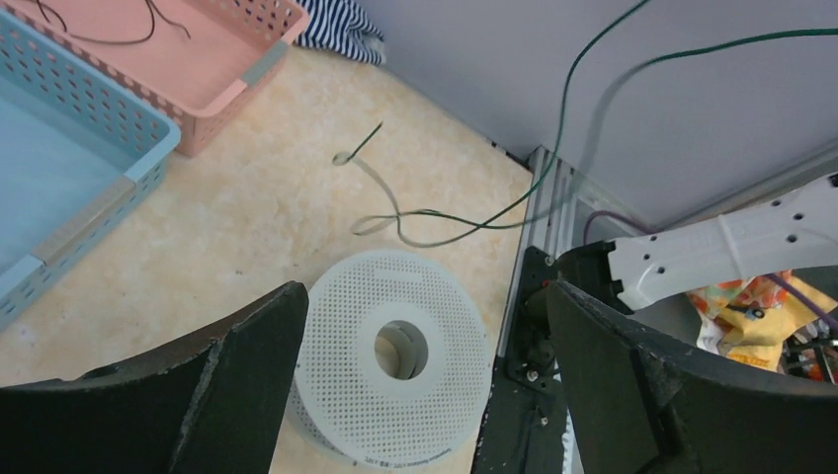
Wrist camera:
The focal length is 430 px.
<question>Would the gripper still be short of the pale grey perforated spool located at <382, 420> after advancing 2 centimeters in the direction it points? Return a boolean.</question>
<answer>true</answer>
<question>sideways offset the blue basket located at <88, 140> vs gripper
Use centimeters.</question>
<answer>left by 31.6 centimeters</answer>
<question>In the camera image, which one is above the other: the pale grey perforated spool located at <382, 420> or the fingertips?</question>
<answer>the fingertips</answer>
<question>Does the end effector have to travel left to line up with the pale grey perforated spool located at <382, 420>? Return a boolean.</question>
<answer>true</answer>
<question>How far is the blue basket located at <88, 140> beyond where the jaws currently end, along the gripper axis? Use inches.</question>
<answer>9.5 inches</answer>
